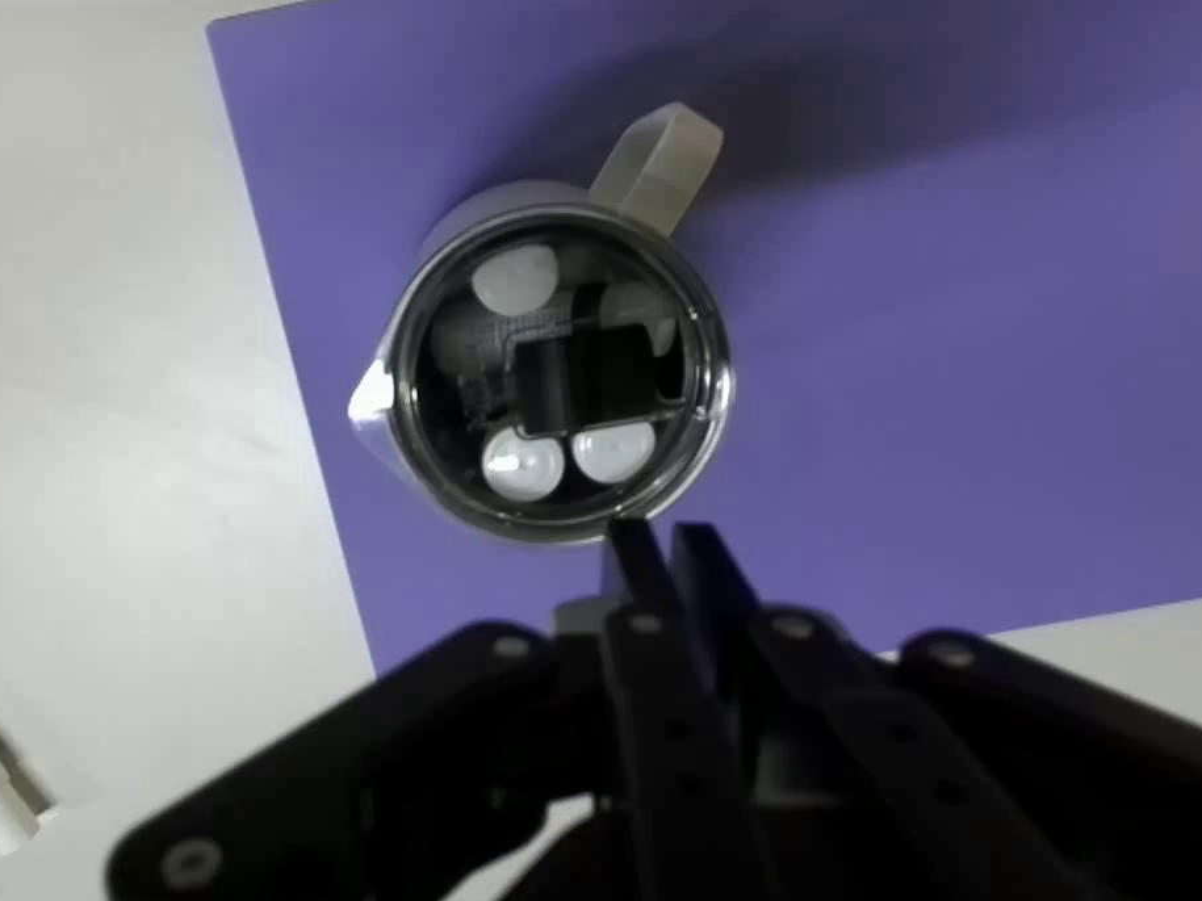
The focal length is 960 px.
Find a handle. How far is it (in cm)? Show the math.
Pixel: (657, 164)
Edge pixels: (628, 217), (691, 109)
Size in the image = √((691 - 628)² + (217 - 109)²) = 125 px
Physical size ≈ 3.0 cm
Distance from the camera = focal length · physical size / size in the image = 960 · 3.0 / 125 = 23.0 cm
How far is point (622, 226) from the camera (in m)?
0.214
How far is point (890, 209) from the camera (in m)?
0.311
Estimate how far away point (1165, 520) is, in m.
0.354
